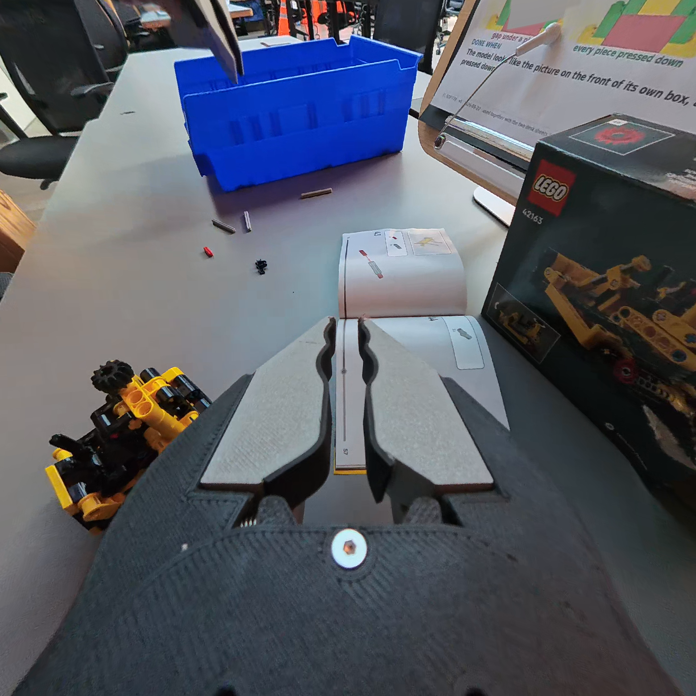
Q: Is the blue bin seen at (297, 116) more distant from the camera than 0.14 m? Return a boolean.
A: true
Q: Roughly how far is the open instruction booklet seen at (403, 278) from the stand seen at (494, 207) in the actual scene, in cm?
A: That's roughly 17.3 cm.
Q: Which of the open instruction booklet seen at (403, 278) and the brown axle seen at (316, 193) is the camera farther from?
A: I think the brown axle.
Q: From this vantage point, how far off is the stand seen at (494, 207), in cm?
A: About 31.8 cm.
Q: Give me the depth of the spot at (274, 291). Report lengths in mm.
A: The spot at (274, 291) sits about 264 mm away.
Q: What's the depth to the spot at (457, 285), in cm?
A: Maybe 23.0 cm.
